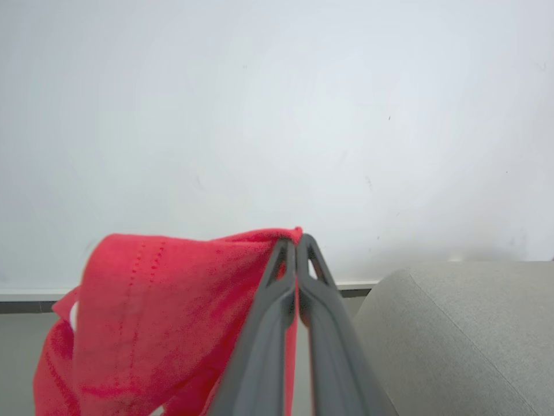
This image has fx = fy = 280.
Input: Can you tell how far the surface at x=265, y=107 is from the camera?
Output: It's roughly 572mm from the lens.
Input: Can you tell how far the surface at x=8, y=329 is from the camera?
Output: It's roughly 614mm from the lens.
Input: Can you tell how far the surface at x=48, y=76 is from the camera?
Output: It's roughly 455mm from the lens.
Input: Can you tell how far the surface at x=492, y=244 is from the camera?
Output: It's roughly 1026mm from the lens.
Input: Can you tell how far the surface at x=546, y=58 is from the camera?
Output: It's roughly 701mm from the lens.
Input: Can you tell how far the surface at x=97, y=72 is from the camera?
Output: It's roughly 472mm from the lens.
